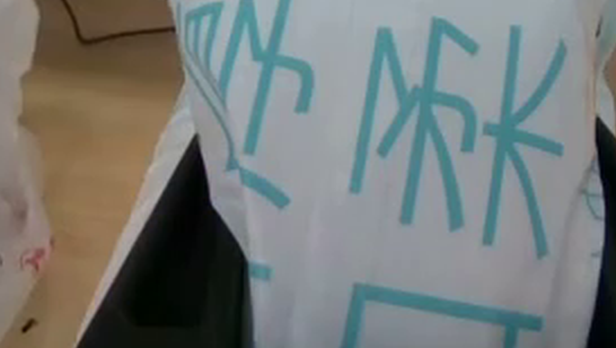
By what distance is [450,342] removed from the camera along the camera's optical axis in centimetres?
7.4

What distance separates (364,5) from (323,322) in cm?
3.3

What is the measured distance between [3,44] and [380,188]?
29.2 centimetres

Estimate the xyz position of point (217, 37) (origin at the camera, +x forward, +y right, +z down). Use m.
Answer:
(0.081, -0.010, -0.015)

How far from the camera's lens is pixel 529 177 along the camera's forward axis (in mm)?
74

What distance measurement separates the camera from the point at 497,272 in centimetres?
7.4

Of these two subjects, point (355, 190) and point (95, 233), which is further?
point (95, 233)

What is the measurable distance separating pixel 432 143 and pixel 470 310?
0.056 ft

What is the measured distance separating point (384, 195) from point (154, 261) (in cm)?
3.0

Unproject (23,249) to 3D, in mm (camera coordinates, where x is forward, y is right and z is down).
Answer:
(246, -92, 24)

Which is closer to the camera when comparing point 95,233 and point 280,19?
point 280,19

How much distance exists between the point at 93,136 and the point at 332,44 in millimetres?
304

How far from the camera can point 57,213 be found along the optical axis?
0.313m

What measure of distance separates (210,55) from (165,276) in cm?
2.6

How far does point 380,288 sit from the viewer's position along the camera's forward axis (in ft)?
0.244

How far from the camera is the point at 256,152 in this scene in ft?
0.256

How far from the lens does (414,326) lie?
7.4cm

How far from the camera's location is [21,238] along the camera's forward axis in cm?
24.9

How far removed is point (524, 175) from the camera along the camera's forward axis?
0.074 metres

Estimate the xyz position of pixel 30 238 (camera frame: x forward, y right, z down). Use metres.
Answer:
(0.252, -0.092, 0.021)
